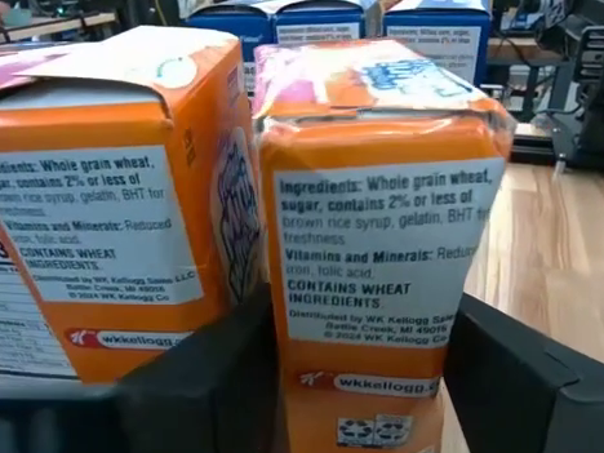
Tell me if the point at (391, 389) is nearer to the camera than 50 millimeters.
no
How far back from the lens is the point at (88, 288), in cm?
Somewhere near 9.6 centimeters.
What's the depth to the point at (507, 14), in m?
It's roughly 1.540 meters from the lens.
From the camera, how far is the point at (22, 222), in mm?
Looks like 88 millimeters.
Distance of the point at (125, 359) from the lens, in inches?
4.3 inches.
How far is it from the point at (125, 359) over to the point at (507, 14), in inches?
Roughly 72.9 inches.
